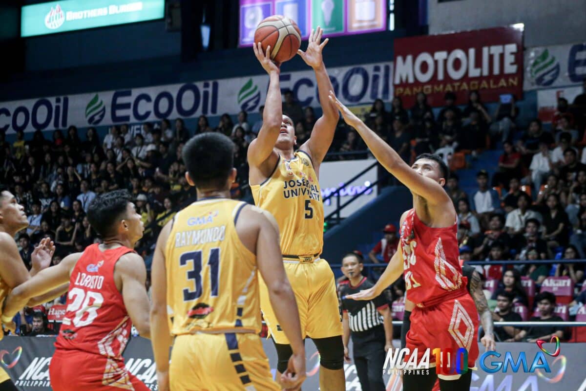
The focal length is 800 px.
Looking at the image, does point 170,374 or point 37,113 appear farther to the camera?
point 37,113

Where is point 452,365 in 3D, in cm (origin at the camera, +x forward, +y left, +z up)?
(520, -103, -110)

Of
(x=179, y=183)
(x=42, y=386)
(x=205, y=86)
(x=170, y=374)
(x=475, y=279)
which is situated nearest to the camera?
(x=170, y=374)

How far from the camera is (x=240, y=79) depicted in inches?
725

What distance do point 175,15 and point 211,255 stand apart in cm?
1684

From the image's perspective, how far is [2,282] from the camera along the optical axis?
5.07m

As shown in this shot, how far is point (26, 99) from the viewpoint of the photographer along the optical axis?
2080cm

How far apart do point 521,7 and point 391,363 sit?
11392 millimetres

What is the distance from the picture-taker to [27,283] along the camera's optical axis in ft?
16.3

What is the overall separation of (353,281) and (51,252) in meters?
4.36

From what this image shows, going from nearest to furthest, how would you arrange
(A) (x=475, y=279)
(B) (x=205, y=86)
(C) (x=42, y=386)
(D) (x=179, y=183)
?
(A) (x=475, y=279)
(C) (x=42, y=386)
(D) (x=179, y=183)
(B) (x=205, y=86)

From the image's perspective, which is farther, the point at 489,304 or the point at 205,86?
the point at 205,86

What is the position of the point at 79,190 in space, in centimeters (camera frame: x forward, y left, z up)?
(1702, 451, 10)

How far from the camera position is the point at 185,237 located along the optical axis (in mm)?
3748

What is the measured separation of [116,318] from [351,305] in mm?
4846

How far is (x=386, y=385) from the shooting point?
9172mm

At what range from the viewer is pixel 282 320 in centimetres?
366

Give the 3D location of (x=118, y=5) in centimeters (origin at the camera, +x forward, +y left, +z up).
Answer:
(2072, 449, 490)

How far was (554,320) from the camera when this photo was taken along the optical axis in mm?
9141

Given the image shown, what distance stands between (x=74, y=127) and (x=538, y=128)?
10.5m

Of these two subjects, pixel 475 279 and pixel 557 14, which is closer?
pixel 475 279

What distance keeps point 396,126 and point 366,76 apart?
3175 mm

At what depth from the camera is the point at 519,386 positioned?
7.73 metres
